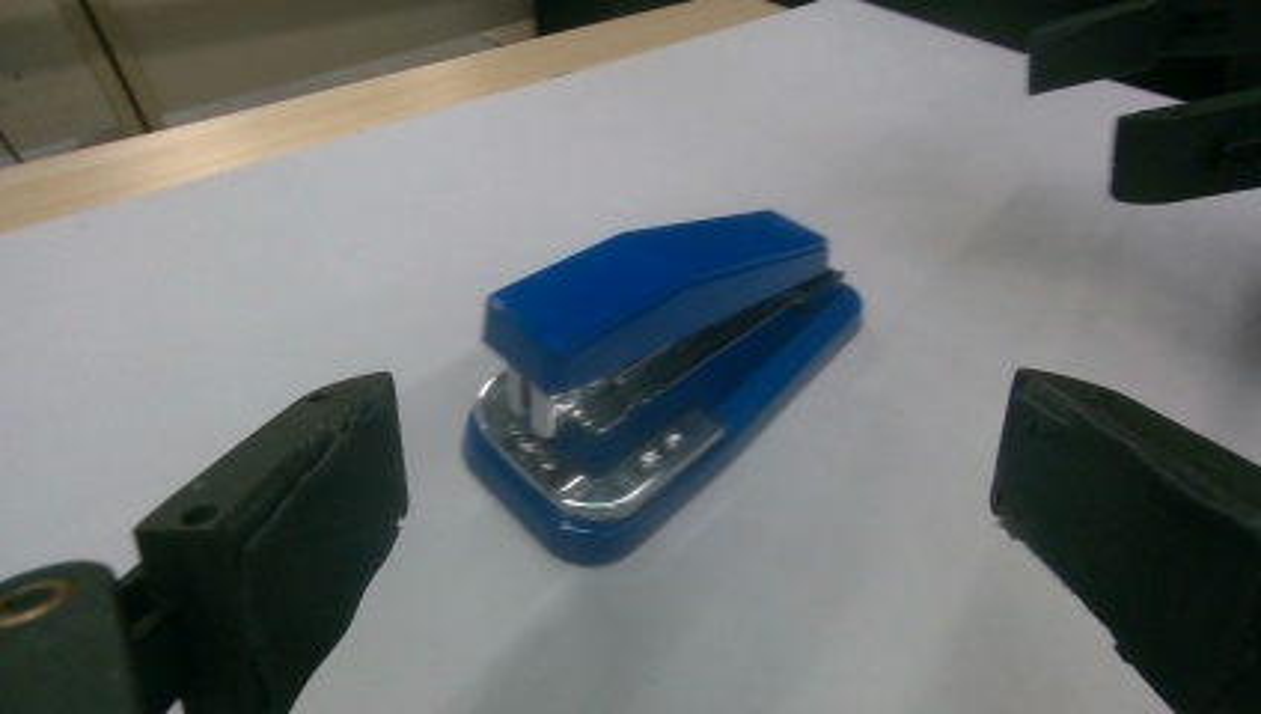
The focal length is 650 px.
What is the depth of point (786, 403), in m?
0.19
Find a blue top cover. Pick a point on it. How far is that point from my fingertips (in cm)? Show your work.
Where the fingertips would meet: pixel (685, 400), depth ≈ 11.4 cm
Blue top cover: pixel (593, 313), depth ≈ 13.3 cm
Ahead = object depth − fingertip depth = 13.3 − 11.4 = 1.9 cm
Right of the fingertips ≈ -1.7 cm
Down from the fingertips ≈ -1.6 cm
Total distance = √(ahead² + right² + down²) = √(1.9² + (-1.7)² + (-1.6)²) = 3.0 cm
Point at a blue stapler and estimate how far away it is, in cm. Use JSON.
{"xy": [664, 334], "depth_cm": 14.8}
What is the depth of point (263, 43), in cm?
123.8
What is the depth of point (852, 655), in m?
0.14
